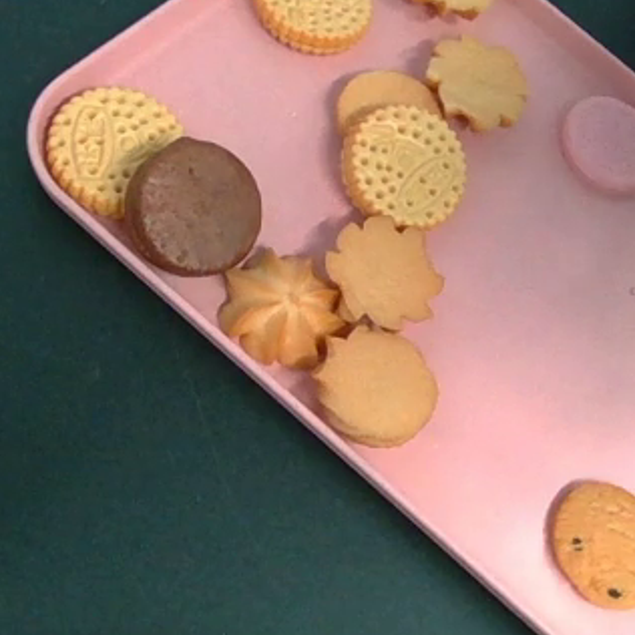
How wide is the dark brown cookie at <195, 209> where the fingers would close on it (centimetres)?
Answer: 4.4 cm.
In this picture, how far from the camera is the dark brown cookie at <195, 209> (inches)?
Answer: 11.0 in.
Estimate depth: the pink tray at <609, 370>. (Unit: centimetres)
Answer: 32.5 cm.
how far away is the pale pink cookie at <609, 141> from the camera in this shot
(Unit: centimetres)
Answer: 36.2 cm.
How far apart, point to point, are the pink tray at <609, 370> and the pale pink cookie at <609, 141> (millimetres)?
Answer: 100 mm.
